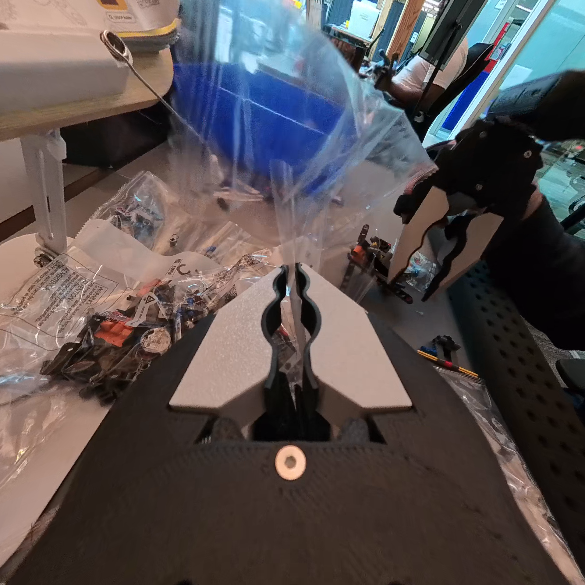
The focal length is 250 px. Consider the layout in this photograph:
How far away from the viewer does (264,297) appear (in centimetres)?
10.5

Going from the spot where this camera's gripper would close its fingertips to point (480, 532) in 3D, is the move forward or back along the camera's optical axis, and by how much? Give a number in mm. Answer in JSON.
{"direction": "back", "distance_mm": 111}

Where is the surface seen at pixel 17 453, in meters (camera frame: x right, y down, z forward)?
(-0.161, 0.094, 0.144)

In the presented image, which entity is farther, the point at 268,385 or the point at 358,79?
the point at 358,79

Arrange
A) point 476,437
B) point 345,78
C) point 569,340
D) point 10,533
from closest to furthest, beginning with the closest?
point 476,437, point 10,533, point 345,78, point 569,340

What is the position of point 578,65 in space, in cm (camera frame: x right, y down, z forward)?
(353.6, -279.9, 303.2)

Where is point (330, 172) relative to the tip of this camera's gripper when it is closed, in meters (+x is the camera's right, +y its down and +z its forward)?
(0.041, -0.117, 0.120)

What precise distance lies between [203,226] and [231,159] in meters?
0.169

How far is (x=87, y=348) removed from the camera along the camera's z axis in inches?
6.89

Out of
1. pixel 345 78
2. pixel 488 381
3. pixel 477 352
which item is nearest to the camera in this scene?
pixel 488 381

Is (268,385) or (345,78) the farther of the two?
(345,78)

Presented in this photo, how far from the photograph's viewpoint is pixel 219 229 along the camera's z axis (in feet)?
1.038

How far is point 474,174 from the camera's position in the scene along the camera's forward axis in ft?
0.723

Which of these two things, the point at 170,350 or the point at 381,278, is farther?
the point at 381,278

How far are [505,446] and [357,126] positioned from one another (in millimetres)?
400

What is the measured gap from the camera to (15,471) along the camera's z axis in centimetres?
14.0

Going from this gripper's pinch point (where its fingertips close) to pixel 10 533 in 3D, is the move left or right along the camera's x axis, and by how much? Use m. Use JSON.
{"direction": "left", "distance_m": 0.144}

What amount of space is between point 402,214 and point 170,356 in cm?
26.1

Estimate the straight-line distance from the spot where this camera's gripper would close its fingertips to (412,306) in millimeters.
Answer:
233

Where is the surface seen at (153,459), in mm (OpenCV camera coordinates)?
(-30, 36, 53)

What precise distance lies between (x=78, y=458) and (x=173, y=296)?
0.402 feet

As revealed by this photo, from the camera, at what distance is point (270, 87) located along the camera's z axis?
13.59 inches

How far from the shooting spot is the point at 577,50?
251.3cm

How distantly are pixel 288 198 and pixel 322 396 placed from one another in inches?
9.08

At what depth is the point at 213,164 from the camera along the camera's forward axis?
0.400 metres

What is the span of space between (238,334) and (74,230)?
290 millimetres

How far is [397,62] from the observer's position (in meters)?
2.830
